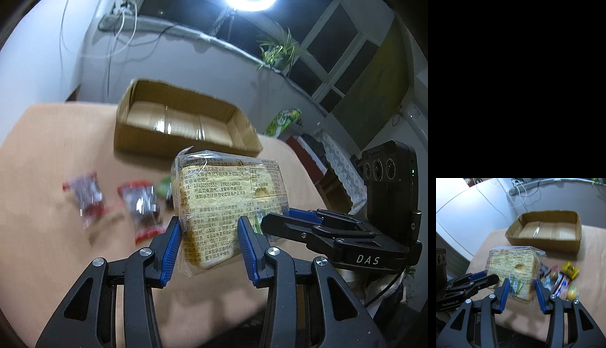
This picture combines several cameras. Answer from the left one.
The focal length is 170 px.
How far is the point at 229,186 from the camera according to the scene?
0.414 ft

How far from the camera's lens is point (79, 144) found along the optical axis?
0.201m

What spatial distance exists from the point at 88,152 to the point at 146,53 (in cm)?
55.5

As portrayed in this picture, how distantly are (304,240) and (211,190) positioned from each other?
0.086 m

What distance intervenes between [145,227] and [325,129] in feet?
4.709

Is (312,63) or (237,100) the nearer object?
(237,100)

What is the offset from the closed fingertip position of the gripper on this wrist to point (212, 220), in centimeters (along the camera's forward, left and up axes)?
(-1.8, -0.1, 0.5)

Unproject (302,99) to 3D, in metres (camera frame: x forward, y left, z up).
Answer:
(0.849, -0.586, 0.502)

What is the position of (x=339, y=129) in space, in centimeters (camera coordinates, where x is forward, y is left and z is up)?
(106.9, -113.6, 42.5)

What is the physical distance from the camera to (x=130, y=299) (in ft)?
0.142

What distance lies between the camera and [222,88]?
0.722 metres

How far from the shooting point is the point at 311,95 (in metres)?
1.695

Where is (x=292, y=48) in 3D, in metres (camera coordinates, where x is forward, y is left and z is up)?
(0.558, -0.415, 0.650)

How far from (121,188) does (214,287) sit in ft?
0.562

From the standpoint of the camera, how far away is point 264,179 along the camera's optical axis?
14.9 cm

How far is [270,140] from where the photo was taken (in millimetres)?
503

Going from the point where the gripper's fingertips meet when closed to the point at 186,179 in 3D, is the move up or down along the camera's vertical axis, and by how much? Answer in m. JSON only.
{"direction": "up", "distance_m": 0.034}

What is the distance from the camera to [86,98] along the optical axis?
1.779 feet

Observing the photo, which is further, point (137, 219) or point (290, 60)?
point (290, 60)

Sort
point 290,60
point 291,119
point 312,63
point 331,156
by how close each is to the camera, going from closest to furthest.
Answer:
point 290,60 → point 291,119 → point 331,156 → point 312,63

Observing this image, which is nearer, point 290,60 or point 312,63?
point 290,60

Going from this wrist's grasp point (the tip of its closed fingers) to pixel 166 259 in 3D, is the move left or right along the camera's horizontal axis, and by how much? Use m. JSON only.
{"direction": "left", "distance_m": 0.022}

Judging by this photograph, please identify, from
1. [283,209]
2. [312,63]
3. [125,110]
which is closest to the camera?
[283,209]

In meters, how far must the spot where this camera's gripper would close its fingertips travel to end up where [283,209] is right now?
0.079

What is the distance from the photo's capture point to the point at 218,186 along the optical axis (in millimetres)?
122

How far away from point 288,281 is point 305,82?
2212mm

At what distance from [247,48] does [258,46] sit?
7.2 centimetres
